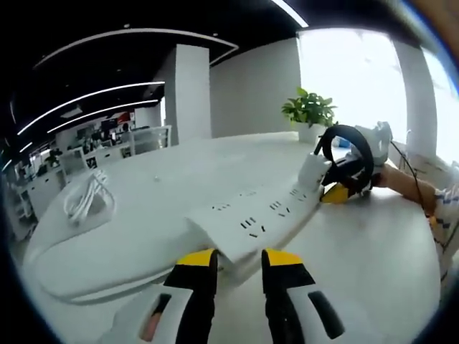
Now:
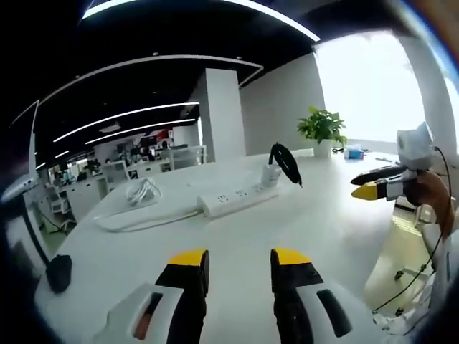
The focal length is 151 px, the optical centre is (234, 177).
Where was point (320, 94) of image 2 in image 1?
[298, 79]
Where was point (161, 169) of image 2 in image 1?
[121, 154]
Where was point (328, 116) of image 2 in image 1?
[317, 100]
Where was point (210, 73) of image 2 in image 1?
[181, 50]
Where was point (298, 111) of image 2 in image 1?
[273, 94]
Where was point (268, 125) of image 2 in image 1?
[237, 106]
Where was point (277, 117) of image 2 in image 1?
[247, 99]
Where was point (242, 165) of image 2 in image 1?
[227, 149]
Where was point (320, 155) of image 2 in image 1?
[308, 141]
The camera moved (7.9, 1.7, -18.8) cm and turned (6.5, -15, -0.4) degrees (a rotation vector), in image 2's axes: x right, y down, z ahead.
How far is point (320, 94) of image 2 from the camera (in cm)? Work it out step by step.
In image 1: (298, 79)
Lens distortion: too large to triangulate
Depth: about 169.8 cm
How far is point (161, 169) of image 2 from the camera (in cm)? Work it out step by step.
In image 1: (121, 154)
Lens distortion: too large to triangulate
Depth: about 218.4 cm
